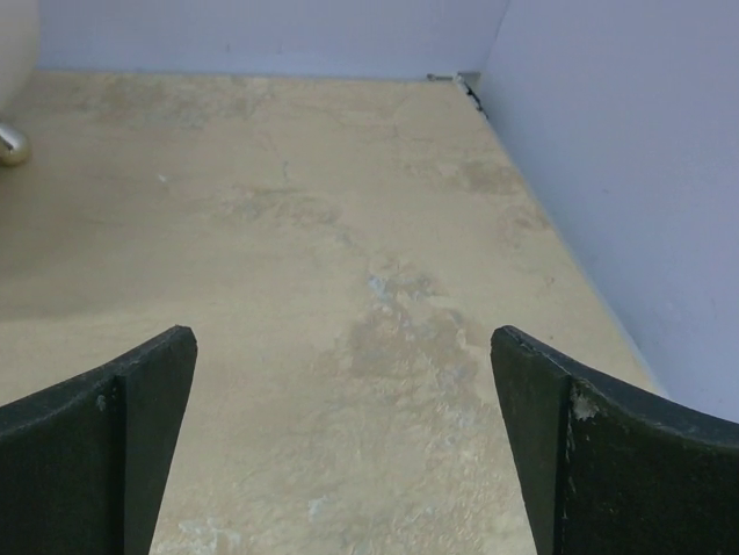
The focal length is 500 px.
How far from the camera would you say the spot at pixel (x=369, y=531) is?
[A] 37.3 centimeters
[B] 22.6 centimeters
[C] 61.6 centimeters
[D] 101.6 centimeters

B

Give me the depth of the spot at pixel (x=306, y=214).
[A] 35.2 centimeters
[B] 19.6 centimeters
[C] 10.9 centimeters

A

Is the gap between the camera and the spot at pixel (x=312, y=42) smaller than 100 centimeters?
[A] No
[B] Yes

B

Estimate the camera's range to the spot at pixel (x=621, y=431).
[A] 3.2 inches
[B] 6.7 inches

A

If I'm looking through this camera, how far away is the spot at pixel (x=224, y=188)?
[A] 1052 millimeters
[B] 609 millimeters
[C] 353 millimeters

C

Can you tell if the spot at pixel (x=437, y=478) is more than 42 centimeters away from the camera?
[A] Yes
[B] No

B

